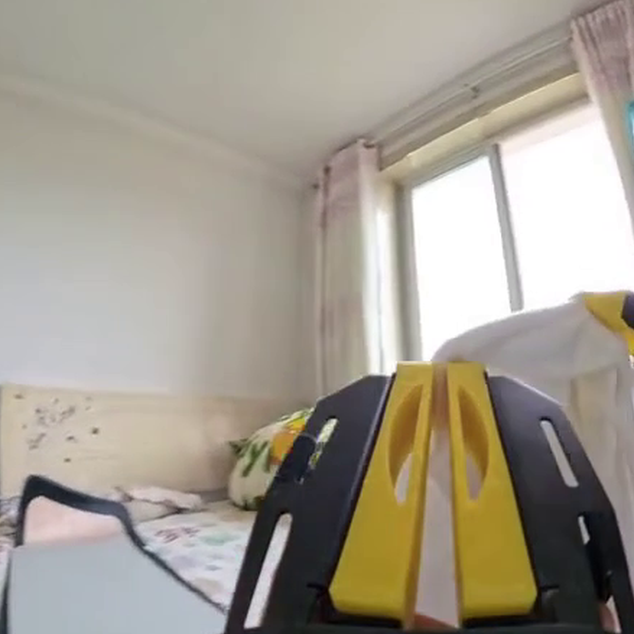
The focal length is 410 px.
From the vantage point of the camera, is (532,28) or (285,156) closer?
(532,28)

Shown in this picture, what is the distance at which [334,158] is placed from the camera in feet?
10.307

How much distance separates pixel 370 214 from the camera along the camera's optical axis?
8.990 feet

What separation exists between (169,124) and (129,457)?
90.03 inches

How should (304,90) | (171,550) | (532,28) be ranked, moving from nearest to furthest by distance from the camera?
1. (171,550)
2. (532,28)
3. (304,90)

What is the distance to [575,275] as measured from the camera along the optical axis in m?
1.826

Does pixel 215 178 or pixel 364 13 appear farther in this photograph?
pixel 215 178

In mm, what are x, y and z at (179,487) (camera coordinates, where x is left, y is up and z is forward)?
(850, -961, 2250)

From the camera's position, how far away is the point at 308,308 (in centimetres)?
311.7

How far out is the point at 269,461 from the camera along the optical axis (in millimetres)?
1948

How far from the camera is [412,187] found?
9.395ft

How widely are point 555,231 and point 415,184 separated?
3.855 feet

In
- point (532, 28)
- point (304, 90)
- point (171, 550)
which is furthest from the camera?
point (304, 90)

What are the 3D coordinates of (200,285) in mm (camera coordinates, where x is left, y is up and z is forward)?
(816, 222, 2826)

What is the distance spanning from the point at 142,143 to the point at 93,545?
2526mm

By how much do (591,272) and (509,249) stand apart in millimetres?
525

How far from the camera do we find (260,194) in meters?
3.263

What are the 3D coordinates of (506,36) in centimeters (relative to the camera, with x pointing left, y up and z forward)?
(-103.2, 177.6, 199.3)

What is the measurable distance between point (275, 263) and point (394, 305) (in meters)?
1.049

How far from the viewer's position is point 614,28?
1512 mm

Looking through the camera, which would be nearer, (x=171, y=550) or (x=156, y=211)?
(x=171, y=550)

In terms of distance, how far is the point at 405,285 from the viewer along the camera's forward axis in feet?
9.012

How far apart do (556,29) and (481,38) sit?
476mm
